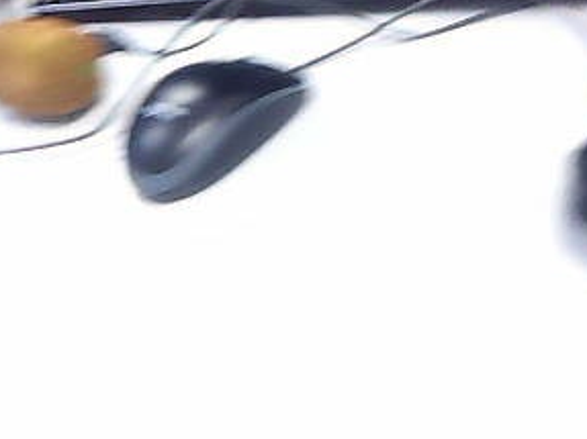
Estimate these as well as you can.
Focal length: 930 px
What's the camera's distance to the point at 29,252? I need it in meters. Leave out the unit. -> 0.412
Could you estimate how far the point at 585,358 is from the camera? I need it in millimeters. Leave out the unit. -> 328
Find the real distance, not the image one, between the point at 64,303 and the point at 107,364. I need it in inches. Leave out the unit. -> 1.6
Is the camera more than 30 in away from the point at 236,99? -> No
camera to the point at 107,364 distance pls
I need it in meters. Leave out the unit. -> 0.356
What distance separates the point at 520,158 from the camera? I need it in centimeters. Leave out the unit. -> 40.9
